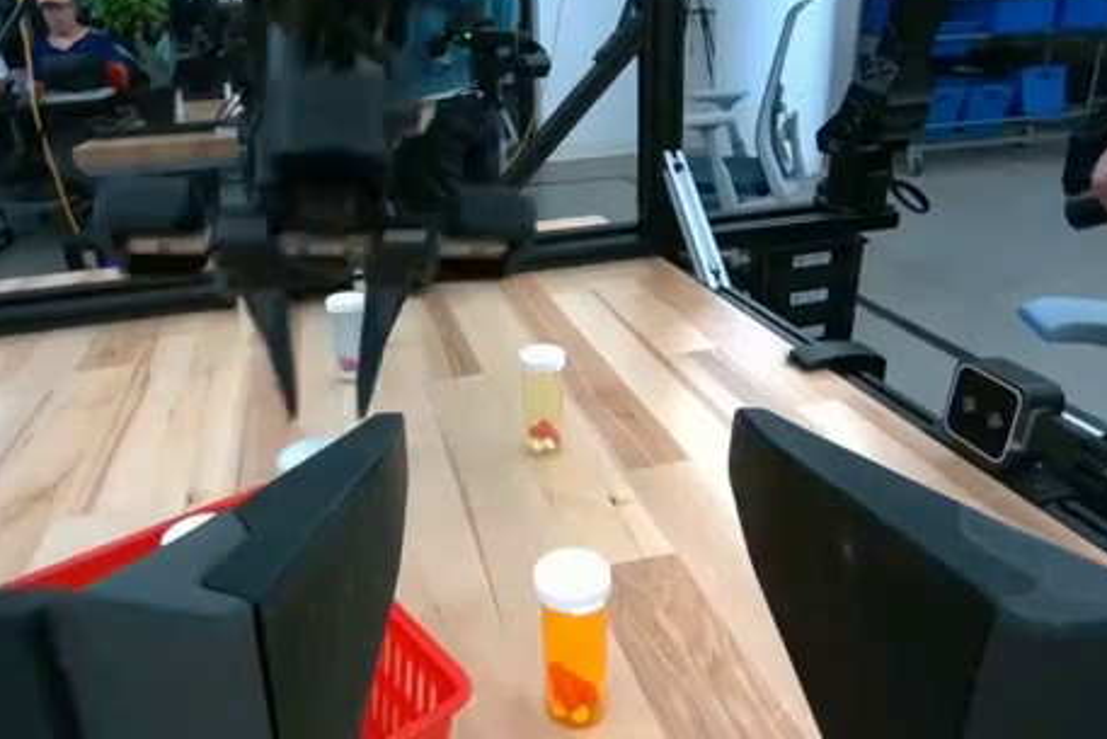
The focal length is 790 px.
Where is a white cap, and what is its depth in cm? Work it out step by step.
Pixel: (572, 577)
Edges: (534, 581), (611, 581)
Apparent span = 611 − 534 = 77 px
Physical span ≈ 2.7 cm
Distance = focal length × physical span ÷ apparent span = 790 × 2.7 ÷ 77 = 27.7 cm
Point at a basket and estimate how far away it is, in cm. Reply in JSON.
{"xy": [432, 703], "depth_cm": 23.9}
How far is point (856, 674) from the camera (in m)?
0.075
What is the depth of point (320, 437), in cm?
50.6
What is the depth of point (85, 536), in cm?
41.4
